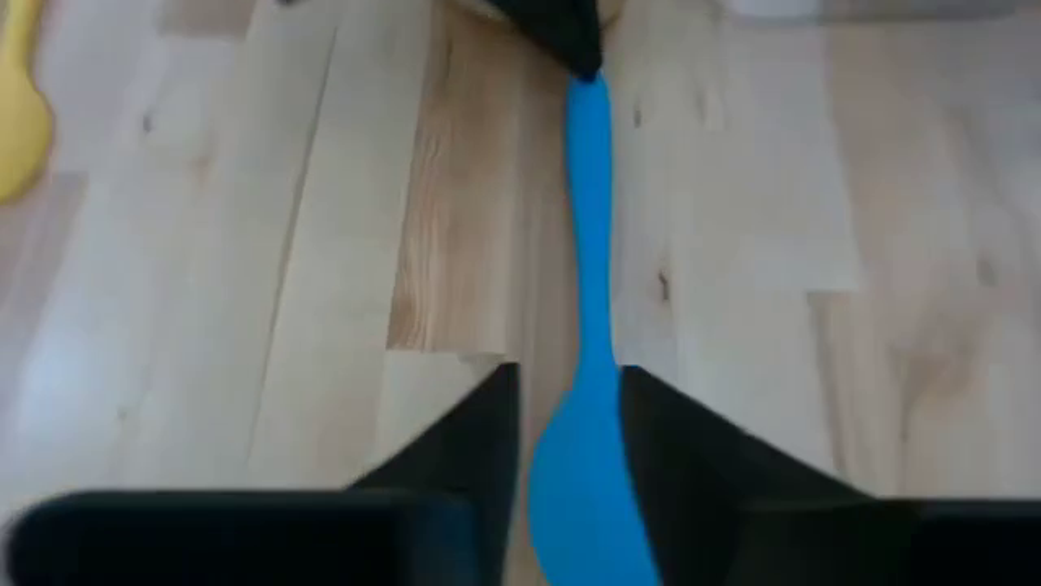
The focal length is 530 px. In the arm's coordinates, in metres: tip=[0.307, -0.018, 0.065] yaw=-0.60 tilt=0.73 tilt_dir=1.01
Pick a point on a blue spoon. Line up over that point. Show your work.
Blue spoon: pixel (570, 489)
Spot straight below the gripper: (559, 430)
Offset right in the picture ≈ 0.003 m
Offset up in the picture ≈ -0.019 m
Picture right, in the arm's axes = (cos(yaw), sin(yaw)) = (cos(-0.60), sin(-0.60)) = (0.825, -0.565)
Picture up, in the arm's axes = (-sin(yaw), cos(yaw)) = (0.565, 0.825)
Move = offset right × picture right + offset up × picture up = 0.003 × (0.825, -0.565) + (-0.019) × (0.565, 0.825) = (-0.008, -0.017) m
Goal = tip + move = (0.307, -0.018) + (-0.008, -0.017) = (0.299, -0.035) m
Distance to move = √((-0.008)² + (-0.017)²) = 0.019 m
Lined up already (within 0.02 m)? 0.019 < 0.02, so yes
